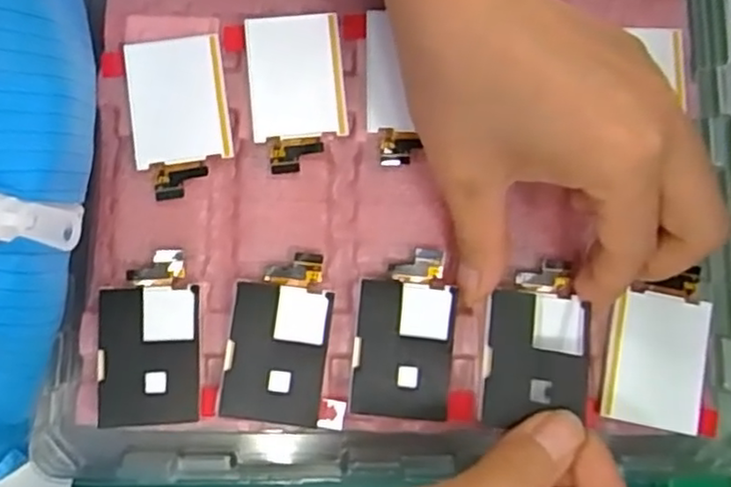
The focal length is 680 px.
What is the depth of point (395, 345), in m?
0.238
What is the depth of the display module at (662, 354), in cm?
24.4
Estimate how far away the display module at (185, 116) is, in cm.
24.9
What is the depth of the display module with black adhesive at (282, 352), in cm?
23.8
